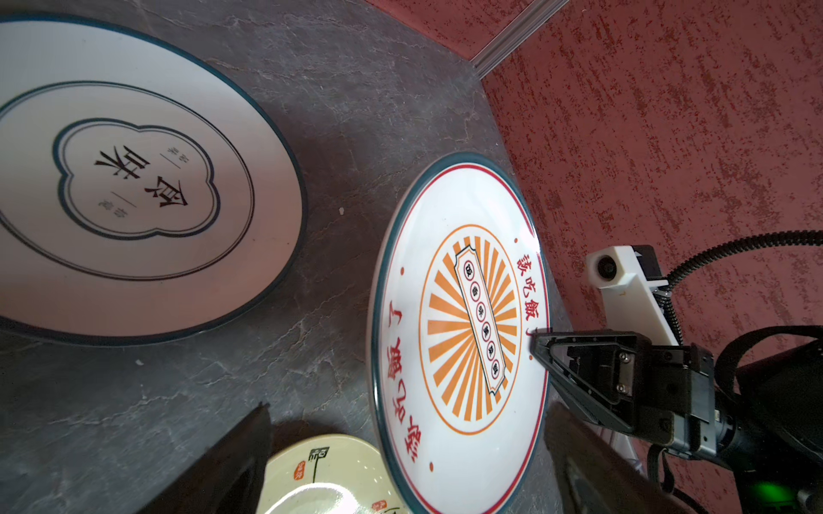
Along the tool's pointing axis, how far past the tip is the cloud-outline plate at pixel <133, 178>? 11.3 cm
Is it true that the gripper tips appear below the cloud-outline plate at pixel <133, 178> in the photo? yes
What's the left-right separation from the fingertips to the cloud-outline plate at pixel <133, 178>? left 16.1 cm
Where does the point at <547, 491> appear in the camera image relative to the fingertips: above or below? below
